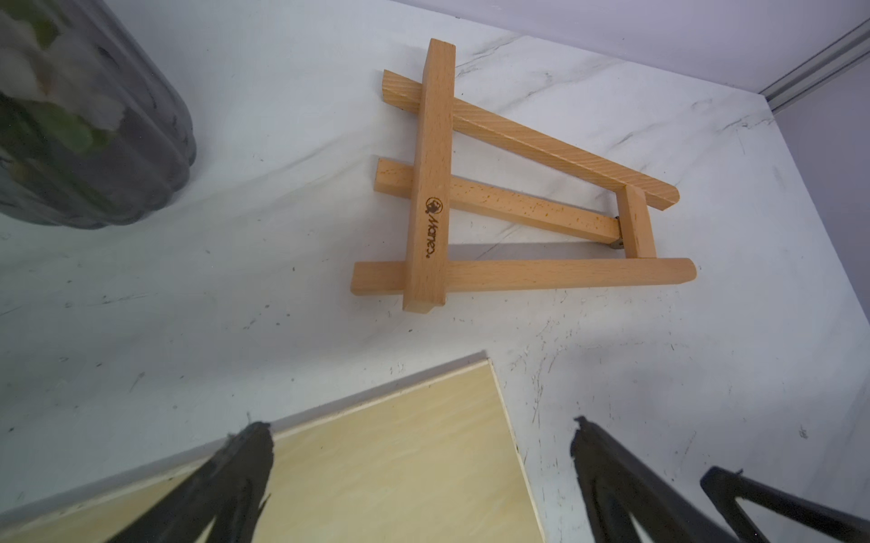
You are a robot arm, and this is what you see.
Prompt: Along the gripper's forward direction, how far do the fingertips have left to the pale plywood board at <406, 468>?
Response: 5.0 cm

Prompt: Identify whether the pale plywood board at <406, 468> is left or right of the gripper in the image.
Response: Left

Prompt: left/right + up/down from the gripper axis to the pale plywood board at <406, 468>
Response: Left by 1.4 cm / down by 9.6 cm

